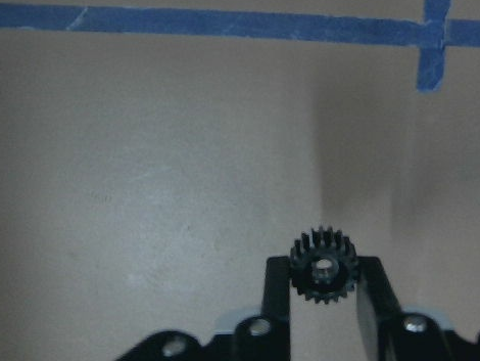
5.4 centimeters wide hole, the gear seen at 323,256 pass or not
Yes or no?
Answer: Yes.
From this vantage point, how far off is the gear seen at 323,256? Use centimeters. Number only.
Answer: 15.4
